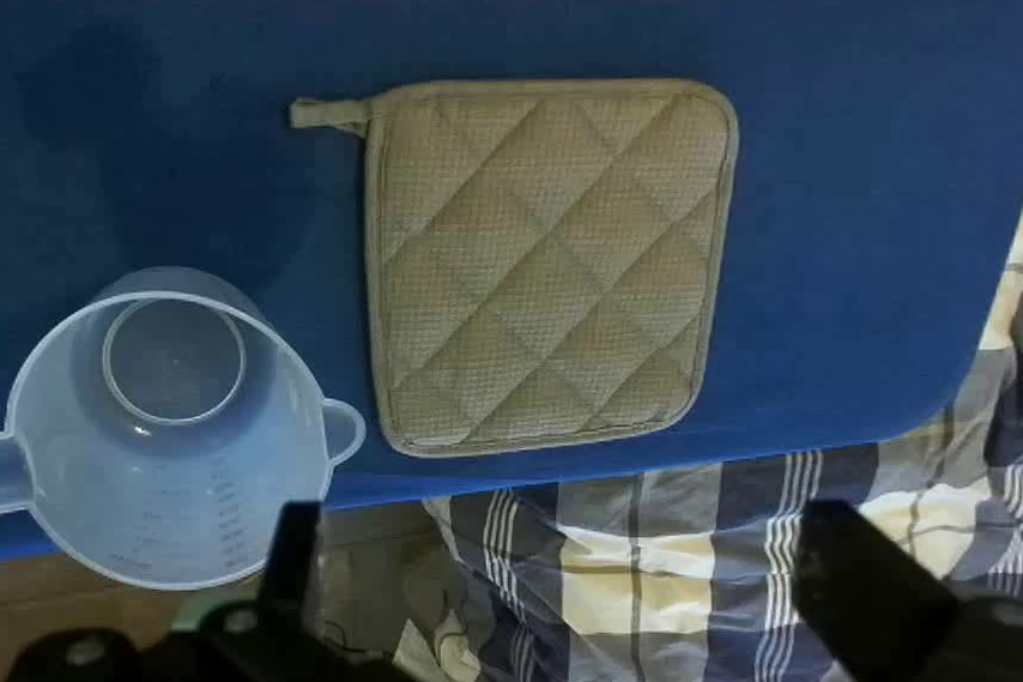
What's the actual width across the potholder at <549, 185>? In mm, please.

about 210 millimetres

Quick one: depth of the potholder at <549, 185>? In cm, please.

about 47.3 centimetres

